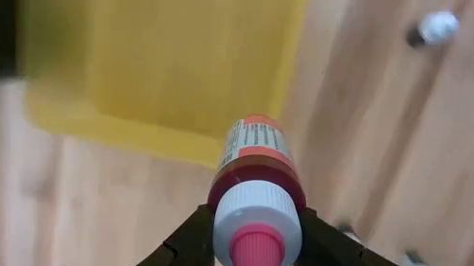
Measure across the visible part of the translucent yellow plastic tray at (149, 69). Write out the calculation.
Actual size ≈ 20.5 cm
Opposite edges: (27, 82), (287, 82)
Apparent size = 287 - 27 = 260 px
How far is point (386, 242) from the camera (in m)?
0.29
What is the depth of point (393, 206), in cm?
28.5
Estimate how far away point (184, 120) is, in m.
0.29
